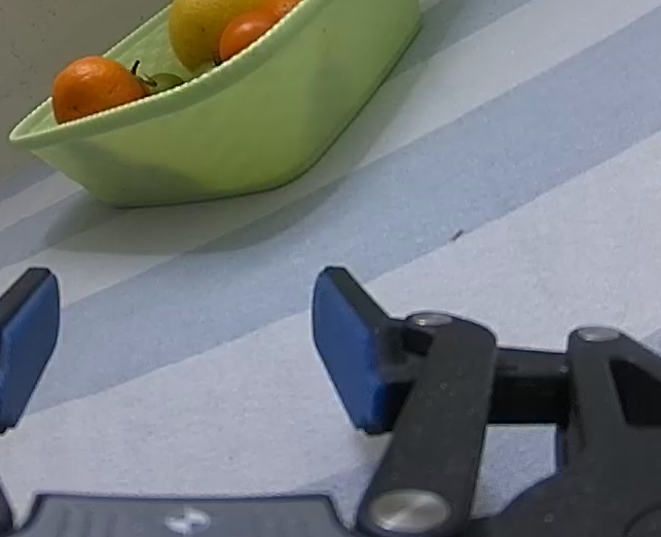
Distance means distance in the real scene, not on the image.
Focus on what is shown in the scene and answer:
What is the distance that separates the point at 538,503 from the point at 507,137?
0.610 ft

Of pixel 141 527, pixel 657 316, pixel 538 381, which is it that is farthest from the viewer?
pixel 657 316

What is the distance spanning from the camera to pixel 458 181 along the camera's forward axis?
231 mm

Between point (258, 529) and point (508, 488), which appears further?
point (508, 488)

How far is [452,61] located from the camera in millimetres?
295

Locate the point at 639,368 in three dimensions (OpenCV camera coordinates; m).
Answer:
(0.037, 0.013, 0.086)

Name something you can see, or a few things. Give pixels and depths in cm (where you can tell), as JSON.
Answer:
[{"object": "big yellow fruit", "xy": [217, 23]}, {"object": "light green basket", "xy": [284, 113], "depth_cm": 26.2}]

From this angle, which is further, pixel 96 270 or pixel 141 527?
pixel 96 270

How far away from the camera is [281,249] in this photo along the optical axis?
25.0cm

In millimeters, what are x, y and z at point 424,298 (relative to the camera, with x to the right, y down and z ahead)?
(24, 8, 198)

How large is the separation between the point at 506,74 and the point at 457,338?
0.188 meters

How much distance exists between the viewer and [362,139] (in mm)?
284

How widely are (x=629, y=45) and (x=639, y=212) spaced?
8.4 cm

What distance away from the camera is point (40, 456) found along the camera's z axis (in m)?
0.221

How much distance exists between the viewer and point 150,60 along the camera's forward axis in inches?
15.73

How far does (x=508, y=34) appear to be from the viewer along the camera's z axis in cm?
28.6

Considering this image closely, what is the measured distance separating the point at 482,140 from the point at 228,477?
13.0 cm

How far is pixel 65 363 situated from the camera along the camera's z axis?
258 millimetres
